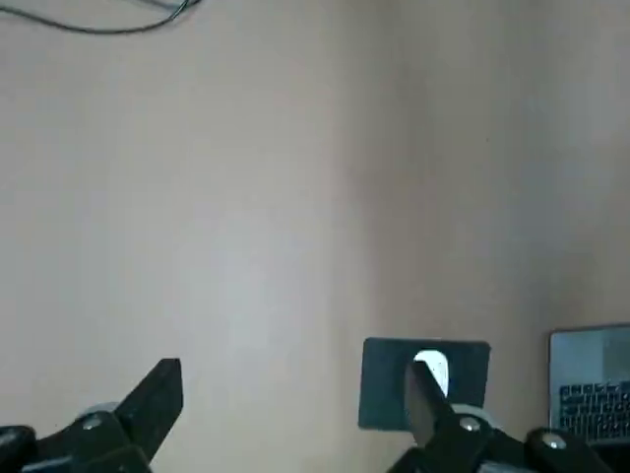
> what is distance of the surface at 534,33 to the camera
~555 mm
> Camera-to-surface at 164,244 range?
~596 mm
> Is the surface at 453,409 farther from the camera than the surface at 558,48, or is it the other way around?
the surface at 558,48
> Measure the straight-line distance from the surface at 534,33 to the surface at 558,48.
~43 mm
> What is the depth value of the surface at 53,248?
~596 mm
> Guess how far the surface at 360,320 is from the lens.
~614 mm
